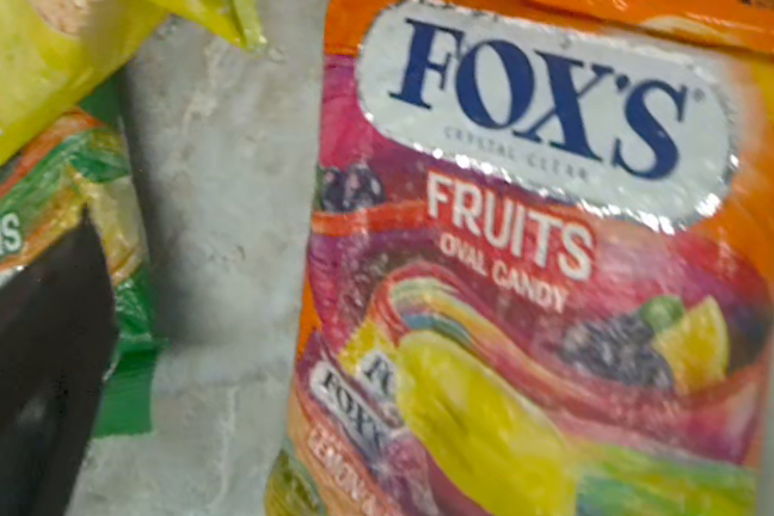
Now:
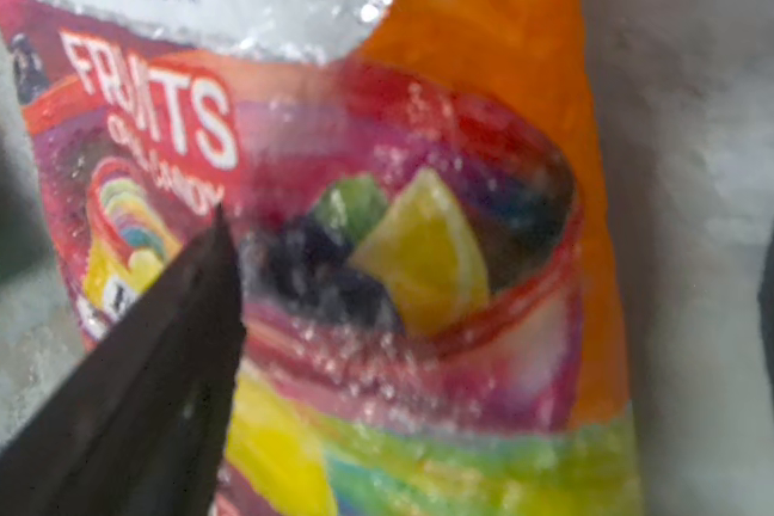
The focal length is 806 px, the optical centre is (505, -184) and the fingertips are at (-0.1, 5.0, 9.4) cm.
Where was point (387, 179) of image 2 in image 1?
[687, 299]
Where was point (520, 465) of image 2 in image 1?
[714, 483]
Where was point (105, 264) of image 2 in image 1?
[371, 340]
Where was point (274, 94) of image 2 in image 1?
[627, 241]
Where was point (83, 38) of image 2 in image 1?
[452, 180]
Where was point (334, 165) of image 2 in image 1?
[656, 287]
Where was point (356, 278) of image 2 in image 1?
[650, 356]
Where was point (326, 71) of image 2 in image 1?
[667, 234]
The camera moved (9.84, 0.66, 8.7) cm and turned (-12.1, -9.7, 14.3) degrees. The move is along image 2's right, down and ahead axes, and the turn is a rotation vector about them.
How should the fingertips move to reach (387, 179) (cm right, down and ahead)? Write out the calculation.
In image 1: (687, 299)
Lens distortion: small
Without the rotation = (687, 299) rotated by (12.1, 9.7, -14.3) degrees = (905, 42)
Shift in x = 905 - 387 = 518 px
Pixels from centre = 905 - 505 = 400 px
Depth = (focal length × move right - pixels from centre × move ahead) / shift = (806 × 9.84 - 400 × 8.7) / 518 = (7931.04 - 3480) / 518 = 4451.04 / 518 = 8.6 cm
Right of the camera ≈ -1.2 cm
Down from the camera ≈ 3.6 cm
Offset = (right, down, depth) - fingertips = (-1.2, 3.6, 8.6) - (-0.1, 5.0, 9.4) = (-1.1, -1.4, -0.8) cm
Between the fingers? maybe
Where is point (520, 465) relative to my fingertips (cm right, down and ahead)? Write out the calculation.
In image 1: (714, 483)
Lens distortion: small
Without the rotation = (714, 483) rotated by (12.1, 9.7, -14.3) degrees = (961, 192)
Shift in x = 961 - 520 = 441 px
Pixels from centre = 961 - 505 = 456 px
Depth = (focal length × move right - pixels from centre × move ahead) / shift = (806 × 9.84 - 456 × 8.7) / 441 = (7931.04 - 3967.2) / 441 = 3963.84 / 441 = 9.0 cm
Right of the camera ≈ 0.2 cm
Down from the camera ≈ 6.8 cm
Offset = (right, down, depth) - fingertips = (0.2, 6.8, 9.0) - (-0.1, 5.0, 9.4) = (0.3, 1.8, -0.4) cm
Between the fingers? maybe
